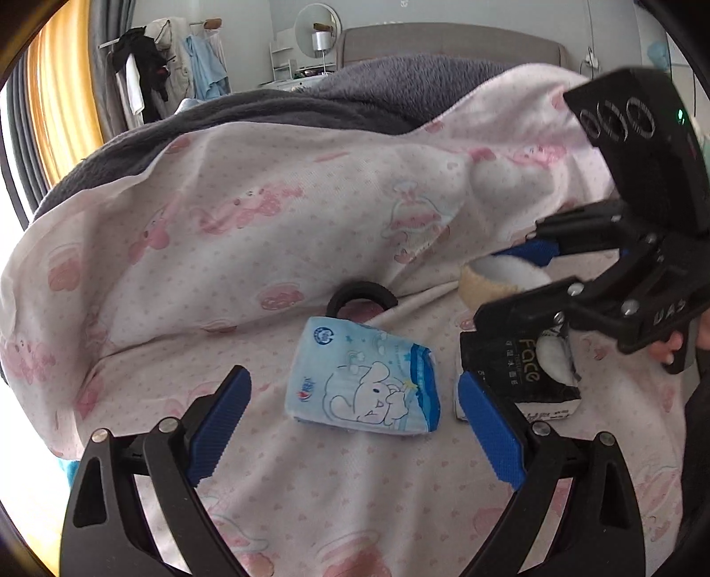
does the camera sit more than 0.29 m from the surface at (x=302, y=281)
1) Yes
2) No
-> 2
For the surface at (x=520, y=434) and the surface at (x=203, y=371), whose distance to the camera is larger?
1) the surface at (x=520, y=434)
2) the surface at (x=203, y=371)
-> 2
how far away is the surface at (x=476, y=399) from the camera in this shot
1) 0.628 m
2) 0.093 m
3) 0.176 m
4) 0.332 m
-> 2
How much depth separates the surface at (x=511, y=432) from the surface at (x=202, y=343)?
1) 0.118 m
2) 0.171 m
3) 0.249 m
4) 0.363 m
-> 1
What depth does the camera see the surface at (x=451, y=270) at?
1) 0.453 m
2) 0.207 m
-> 2
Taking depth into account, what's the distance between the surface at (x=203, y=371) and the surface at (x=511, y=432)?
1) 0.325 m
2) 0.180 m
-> 2
